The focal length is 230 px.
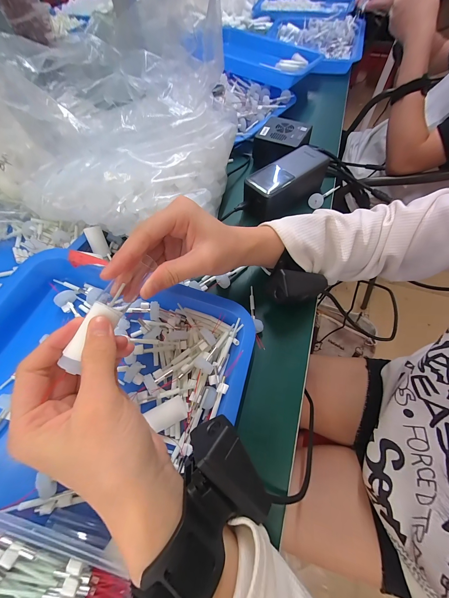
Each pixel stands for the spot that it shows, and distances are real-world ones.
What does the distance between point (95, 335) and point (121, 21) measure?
0.643 meters

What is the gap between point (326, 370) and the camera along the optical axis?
0.410m

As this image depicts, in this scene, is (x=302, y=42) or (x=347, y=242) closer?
(x=347, y=242)

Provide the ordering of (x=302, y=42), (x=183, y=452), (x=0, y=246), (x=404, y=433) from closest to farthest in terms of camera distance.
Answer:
(x=183, y=452) → (x=404, y=433) → (x=0, y=246) → (x=302, y=42)

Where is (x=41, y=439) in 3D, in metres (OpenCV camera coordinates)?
(-0.099, 0.076, 0.124)

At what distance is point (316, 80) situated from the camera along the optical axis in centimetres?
55.2

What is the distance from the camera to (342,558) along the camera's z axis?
31.0cm

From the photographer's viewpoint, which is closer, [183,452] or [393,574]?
[183,452]

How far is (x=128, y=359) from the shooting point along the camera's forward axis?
23.1 centimetres

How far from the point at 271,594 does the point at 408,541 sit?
224 mm

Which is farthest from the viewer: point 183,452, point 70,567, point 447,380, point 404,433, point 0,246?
point 0,246

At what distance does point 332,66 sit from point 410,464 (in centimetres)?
81.3

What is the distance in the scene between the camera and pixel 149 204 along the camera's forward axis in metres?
0.280

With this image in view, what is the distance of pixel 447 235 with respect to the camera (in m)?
0.213

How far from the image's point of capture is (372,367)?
0.409m

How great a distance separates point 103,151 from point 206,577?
0.383 metres

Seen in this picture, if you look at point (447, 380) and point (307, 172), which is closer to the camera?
point (447, 380)

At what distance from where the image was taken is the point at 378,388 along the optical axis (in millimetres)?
383

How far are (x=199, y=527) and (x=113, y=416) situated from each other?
82 mm

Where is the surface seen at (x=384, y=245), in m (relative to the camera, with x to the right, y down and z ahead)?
(0.185, -0.062, 0.265)

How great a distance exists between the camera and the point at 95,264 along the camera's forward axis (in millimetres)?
255

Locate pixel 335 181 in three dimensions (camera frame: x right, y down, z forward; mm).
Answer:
(191, -203, 393)

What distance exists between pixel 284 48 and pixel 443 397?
758 mm
